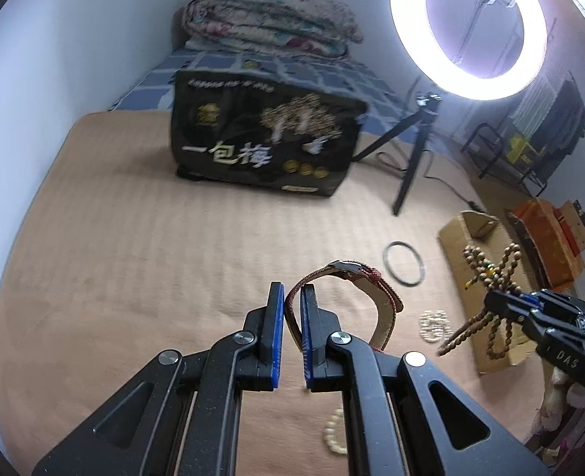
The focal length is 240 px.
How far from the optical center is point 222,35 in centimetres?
66.4

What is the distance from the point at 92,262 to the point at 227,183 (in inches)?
8.08

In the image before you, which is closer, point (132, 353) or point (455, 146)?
point (132, 353)

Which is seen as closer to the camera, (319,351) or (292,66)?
(319,351)

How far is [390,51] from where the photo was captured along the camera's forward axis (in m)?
1.141

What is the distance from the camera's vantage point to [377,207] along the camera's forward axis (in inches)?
14.63

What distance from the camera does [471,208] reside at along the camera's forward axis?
470 millimetres

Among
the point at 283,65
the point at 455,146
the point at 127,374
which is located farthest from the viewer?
the point at 455,146

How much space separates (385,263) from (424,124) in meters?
0.219

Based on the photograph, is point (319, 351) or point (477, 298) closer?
point (319, 351)

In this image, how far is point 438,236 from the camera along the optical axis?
36.9cm

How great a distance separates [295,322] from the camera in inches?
4.35

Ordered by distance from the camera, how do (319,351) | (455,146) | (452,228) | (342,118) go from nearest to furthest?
(319,351)
(342,118)
(452,228)
(455,146)

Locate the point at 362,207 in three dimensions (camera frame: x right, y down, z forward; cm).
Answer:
(10.8, -4.7, 36.2)

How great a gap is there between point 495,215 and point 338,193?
153.9 cm

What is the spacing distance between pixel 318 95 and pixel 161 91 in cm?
47.3

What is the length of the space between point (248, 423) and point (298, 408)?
4.9cm

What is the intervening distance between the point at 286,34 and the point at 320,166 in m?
0.833

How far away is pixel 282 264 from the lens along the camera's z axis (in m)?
0.272

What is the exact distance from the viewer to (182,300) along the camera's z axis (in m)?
0.218

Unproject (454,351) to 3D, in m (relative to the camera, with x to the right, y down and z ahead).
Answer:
(0.223, 0.159, 0.252)

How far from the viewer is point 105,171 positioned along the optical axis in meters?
0.271

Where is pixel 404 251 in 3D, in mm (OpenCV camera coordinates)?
(165, 21, 331)
